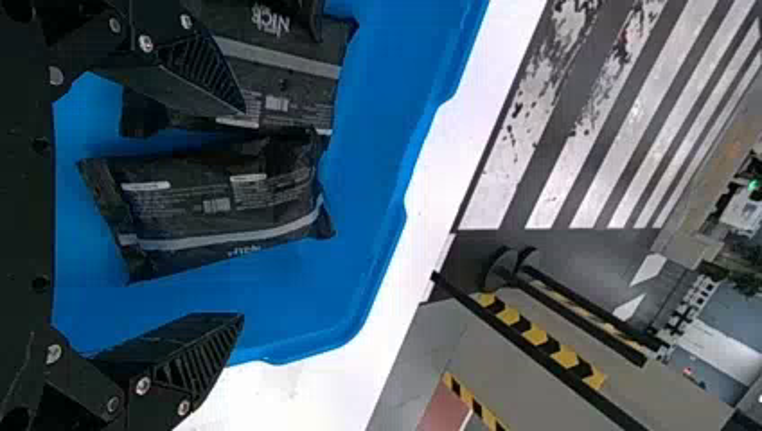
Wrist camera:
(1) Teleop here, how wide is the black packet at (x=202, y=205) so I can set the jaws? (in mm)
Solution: 68
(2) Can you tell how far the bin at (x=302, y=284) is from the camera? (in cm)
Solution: 32.0
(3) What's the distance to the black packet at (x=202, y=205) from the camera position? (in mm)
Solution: 221
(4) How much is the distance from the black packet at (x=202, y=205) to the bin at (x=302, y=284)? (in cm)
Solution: 12.3
